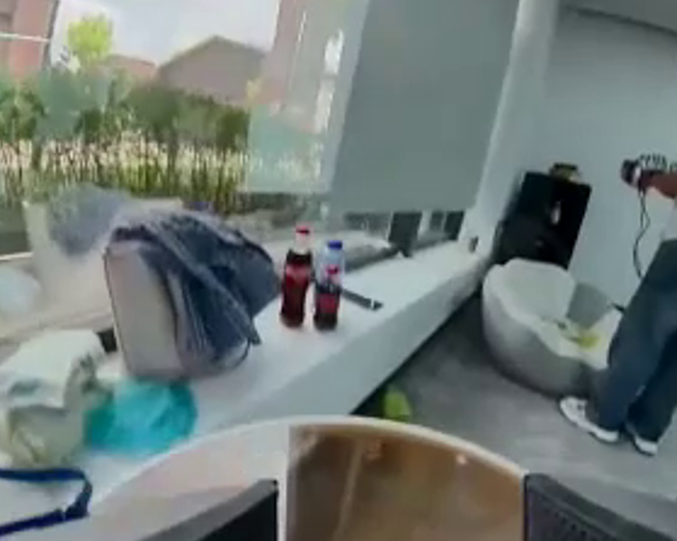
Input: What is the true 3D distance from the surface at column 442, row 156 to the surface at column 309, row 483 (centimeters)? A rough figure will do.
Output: Approx. 150 centimeters.
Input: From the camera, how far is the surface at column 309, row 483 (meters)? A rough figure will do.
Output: Approx. 0.47 meters.
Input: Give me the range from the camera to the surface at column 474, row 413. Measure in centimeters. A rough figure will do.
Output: Approx. 125 centimeters.
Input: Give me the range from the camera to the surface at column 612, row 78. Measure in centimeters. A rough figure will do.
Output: Approx. 246 centimeters.
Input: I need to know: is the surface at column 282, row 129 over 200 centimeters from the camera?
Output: No.
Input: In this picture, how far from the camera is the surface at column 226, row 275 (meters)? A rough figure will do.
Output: Approx. 0.61 meters.
